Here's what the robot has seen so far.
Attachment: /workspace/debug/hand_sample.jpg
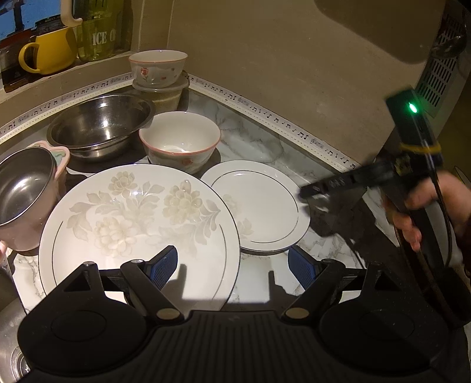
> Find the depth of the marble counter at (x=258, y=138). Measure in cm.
39.6
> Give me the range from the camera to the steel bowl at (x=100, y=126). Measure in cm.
35.2
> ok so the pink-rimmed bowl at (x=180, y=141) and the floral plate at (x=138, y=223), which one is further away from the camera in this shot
pink-rimmed bowl
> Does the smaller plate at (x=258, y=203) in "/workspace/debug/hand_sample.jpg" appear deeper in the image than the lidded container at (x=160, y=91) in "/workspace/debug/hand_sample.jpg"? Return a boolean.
false
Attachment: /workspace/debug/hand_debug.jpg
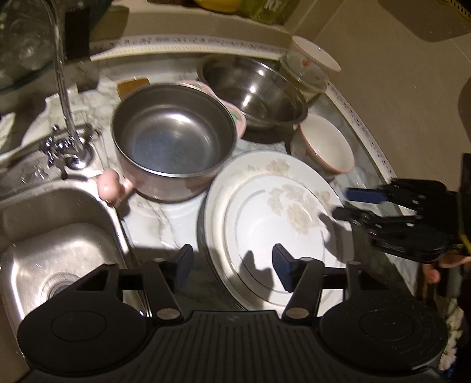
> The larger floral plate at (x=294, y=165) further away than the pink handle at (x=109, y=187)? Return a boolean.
true
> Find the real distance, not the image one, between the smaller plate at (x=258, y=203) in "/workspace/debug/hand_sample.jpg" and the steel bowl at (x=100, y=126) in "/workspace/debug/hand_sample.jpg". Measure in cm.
32.5
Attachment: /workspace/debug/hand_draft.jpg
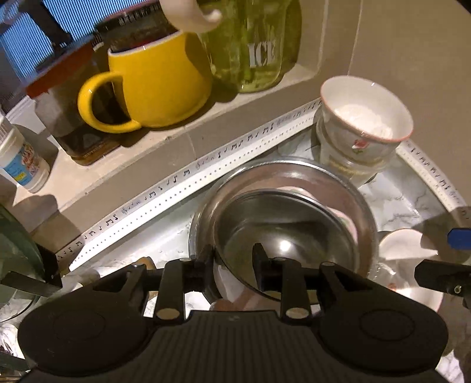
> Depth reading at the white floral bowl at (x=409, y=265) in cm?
20.3
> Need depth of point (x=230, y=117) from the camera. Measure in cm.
21.9
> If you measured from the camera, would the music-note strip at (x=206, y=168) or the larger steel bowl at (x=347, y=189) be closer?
larger steel bowl
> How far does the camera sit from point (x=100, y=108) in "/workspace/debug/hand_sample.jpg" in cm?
34.9
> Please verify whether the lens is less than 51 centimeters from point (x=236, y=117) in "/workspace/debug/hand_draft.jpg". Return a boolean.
true
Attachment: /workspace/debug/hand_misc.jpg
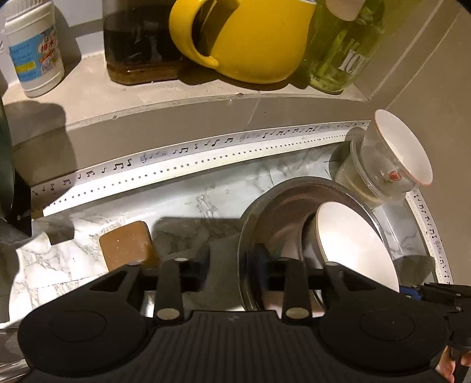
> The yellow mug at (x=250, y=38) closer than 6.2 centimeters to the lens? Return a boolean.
false
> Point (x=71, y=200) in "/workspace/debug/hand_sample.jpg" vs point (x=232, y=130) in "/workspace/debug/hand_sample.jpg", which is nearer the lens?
point (x=71, y=200) in "/workspace/debug/hand_sample.jpg"
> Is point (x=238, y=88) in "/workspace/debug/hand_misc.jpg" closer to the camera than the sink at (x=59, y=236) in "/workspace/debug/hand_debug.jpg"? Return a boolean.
true
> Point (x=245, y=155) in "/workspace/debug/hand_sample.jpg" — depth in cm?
38.8
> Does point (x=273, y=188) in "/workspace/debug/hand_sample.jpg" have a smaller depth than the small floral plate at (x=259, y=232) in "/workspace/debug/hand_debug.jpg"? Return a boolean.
false
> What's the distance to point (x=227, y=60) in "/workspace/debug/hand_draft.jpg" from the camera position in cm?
18.0
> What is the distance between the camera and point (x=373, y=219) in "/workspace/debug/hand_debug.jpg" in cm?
19.7
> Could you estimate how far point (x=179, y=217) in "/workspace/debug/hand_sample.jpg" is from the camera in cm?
25.0
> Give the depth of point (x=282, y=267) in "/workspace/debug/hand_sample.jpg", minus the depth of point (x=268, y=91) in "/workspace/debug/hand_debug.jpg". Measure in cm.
-13.2
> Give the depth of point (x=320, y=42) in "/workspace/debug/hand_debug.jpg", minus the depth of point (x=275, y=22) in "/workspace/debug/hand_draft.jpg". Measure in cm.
24.1
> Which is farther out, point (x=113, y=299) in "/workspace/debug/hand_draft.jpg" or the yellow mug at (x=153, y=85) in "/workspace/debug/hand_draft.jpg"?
yellow mug at (x=153, y=85) in "/workspace/debug/hand_draft.jpg"
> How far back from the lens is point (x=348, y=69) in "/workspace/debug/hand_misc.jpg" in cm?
16.5
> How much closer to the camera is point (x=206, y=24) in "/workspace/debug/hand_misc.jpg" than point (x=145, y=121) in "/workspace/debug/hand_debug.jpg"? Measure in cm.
10.9
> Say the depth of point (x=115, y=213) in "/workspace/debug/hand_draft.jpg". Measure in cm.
21.8
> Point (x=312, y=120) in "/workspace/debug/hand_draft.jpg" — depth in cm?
28.6
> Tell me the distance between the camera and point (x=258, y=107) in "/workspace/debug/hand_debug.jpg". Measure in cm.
38.4
